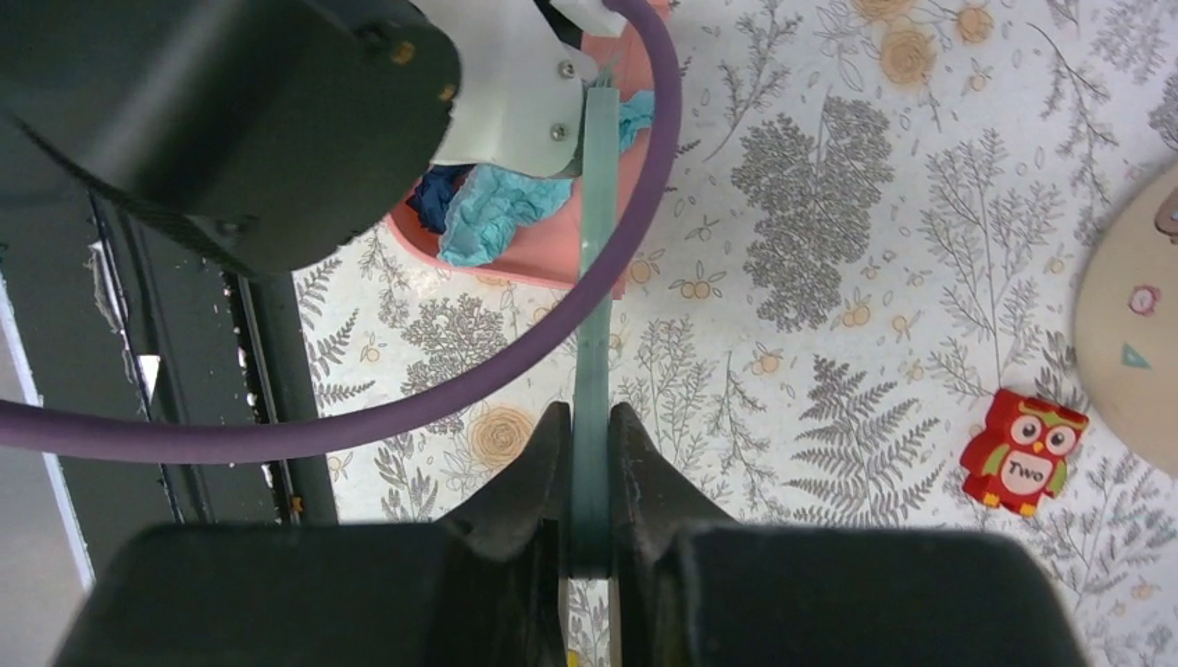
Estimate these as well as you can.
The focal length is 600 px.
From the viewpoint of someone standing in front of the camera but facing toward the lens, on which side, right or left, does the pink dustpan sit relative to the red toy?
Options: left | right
right
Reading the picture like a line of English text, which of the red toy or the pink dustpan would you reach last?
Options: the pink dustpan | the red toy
the red toy
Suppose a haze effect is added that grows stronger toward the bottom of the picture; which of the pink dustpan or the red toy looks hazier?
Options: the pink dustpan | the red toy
the red toy
